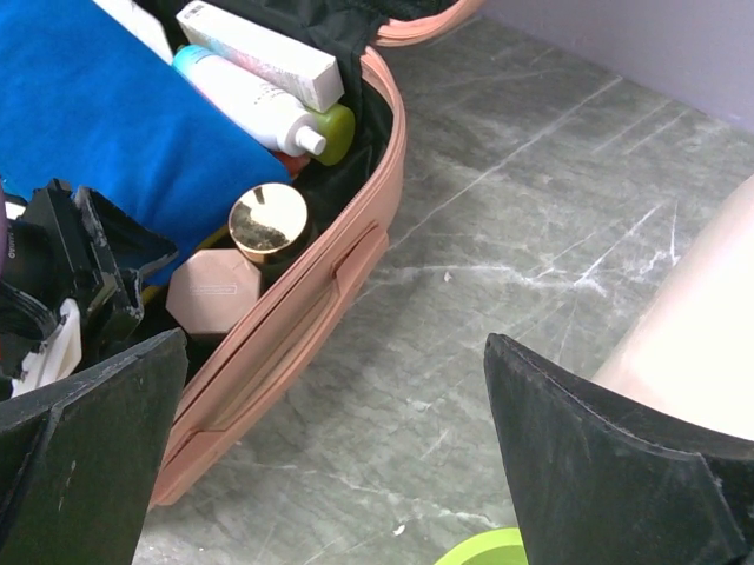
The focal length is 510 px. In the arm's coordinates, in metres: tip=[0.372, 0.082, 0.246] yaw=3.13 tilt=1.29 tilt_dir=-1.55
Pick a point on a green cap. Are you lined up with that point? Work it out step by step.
Green cap: at (337, 135)
Where the gripper would land, going straight down: (387, 442)
Error right in the image: about -0.030 m
Error up in the image: about 0.227 m
Image right, in the arm's axes = (cos(yaw), sin(yaw)) = (cos(3.13), sin(3.13)) = (-1.000, 0.012)
Image up, in the arm's axes = (-sin(yaw), cos(yaw)) = (-0.012, -1.000)
Move = error right * image right + error up * image up = -0.030 * (-1.000, 0.012) + 0.227 * (-0.012, -1.000) = (0.027, -0.227) m
Goal = tip + move = (0.372, 0.082) + (0.027, -0.227) = (0.399, -0.145) m
Length of the move = sqrt(0.027^2 + (-0.227)^2) = 0.229 m
Lined up (within 0.02 m)? 0.229 >= 0.02, so no
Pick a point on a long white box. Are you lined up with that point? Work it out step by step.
Long white box: at (257, 53)
Where the gripper would land, going straight down: (387, 442)
Error right in the image: about -0.085 m
Error up in the image: about 0.274 m
Image right, in the arm's axes = (cos(yaw), sin(yaw)) = (cos(3.13), sin(3.13)) = (-1.000, 0.012)
Image up, in the arm's axes = (-sin(yaw), cos(yaw)) = (-0.012, -1.000)
Move = error right * image right + error up * image up = -0.085 * (-1.000, 0.012) + 0.274 * (-0.012, -1.000) = (0.082, -0.275) m
Goal = tip + move = (0.372, 0.082) + (0.082, -0.275) = (0.454, -0.193) m
Length of the move = sqrt(0.082^2 + (-0.275)^2) = 0.287 m
Lined up (within 0.02 m)? 0.287 >= 0.02, so no
